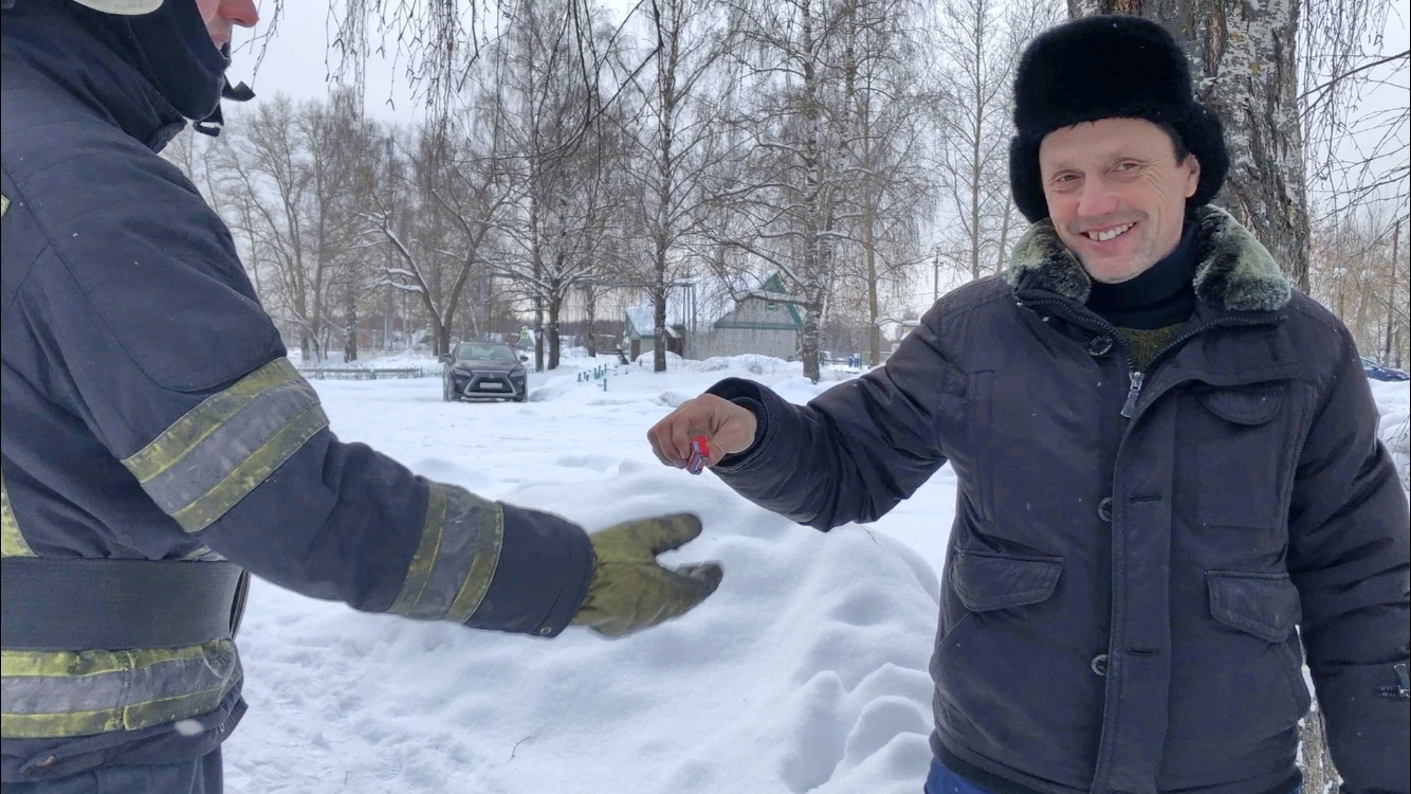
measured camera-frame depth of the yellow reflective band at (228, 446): 87.3 cm
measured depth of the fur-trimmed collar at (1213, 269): 125.3 cm
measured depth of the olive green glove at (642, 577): 111.4 cm
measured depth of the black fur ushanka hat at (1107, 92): 130.3 cm
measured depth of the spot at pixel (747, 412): 137.4 cm
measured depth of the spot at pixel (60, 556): 89.3 cm
